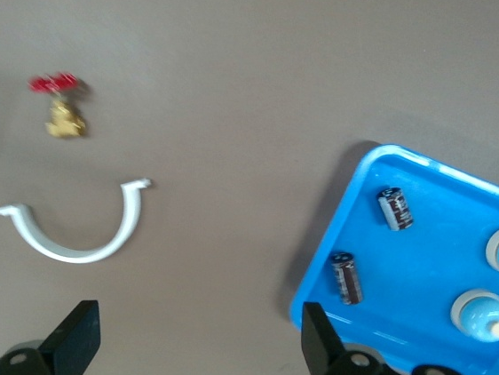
To center the white curved clip on the gripper's axis, what sideways and vertical motion is required, in inches?
=> left: 10.0, up: 0.3
how far sideways is the electrolytic capacitor at (342, 261) from the tool tip
(in inches)
=> right: 6.3
How far ahead of your fingertips is the white curved clip, counting only the way the gripper faces, in inches?
=> 11.2
